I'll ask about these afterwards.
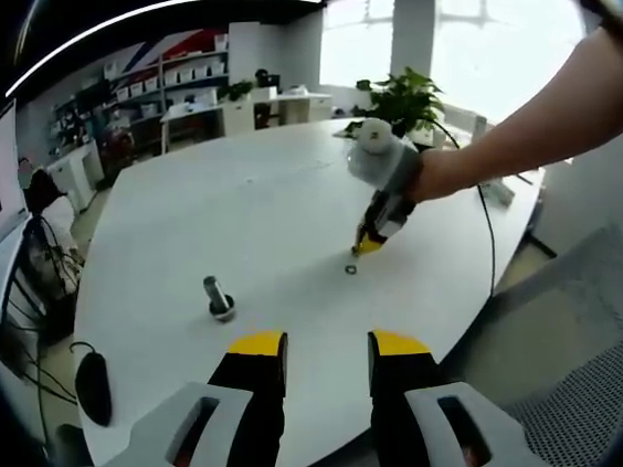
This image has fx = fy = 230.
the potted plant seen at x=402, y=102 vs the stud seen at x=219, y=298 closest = stud
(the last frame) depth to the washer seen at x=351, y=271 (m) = 0.361
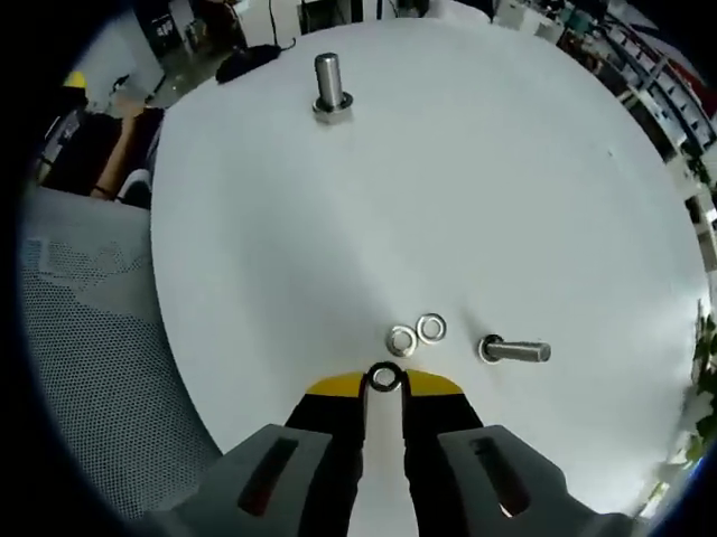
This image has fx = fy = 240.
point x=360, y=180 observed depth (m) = 0.167
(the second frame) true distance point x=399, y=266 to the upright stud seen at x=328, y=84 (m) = 0.158
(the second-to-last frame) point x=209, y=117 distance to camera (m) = 3.803
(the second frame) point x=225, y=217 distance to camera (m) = 0.161
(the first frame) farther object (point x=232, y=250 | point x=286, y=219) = point x=286, y=219
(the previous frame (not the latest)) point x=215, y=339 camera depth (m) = 0.263
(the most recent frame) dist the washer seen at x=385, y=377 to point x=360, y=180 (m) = 0.135
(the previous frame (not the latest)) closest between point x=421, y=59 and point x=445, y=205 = point x=445, y=205
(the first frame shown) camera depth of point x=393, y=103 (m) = 0.796
